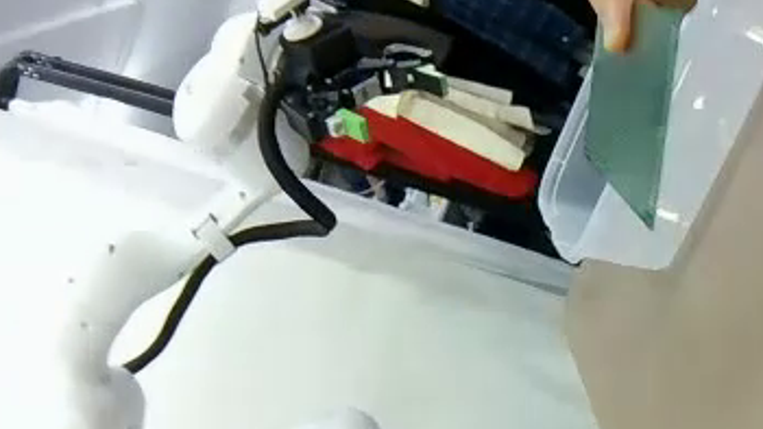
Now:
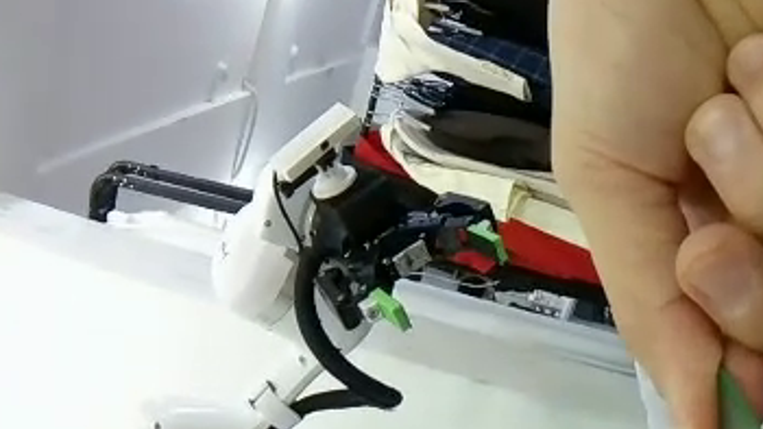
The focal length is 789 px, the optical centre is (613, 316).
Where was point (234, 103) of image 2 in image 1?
[121, 9]
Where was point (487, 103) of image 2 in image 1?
[386, 6]
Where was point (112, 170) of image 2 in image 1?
[18, 60]
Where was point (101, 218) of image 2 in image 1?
[3, 107]
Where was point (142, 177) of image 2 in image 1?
[46, 67]
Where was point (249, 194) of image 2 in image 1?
[148, 87]
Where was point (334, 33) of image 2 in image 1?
out of view
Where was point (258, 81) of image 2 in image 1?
out of view
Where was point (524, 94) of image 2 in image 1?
out of view
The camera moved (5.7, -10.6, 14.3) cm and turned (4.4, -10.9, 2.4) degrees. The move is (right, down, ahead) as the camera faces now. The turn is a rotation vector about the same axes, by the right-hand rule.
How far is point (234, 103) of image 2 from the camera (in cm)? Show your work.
In image 1: (121, 9)
Lens distortion: too large to triangulate
Depth ~ 362.5 cm
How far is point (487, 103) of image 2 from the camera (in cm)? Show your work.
In image 1: (386, 6)
Lens distortion: too large to triangulate
Depth ~ 169.4 cm
